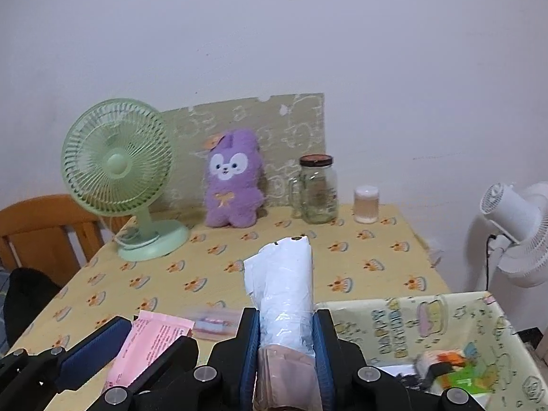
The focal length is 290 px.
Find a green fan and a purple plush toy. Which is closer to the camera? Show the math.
Green fan: pixel (117, 154), depth ~ 41.8 cm
Purple plush toy: pixel (233, 195), depth ~ 62.7 cm
Comparison: 41.8 < 62.7
Answer: green fan
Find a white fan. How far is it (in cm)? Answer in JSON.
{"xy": [536, 220], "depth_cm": 52.1}
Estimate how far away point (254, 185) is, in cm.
64.6
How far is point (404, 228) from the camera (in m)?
0.586
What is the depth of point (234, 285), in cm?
46.1
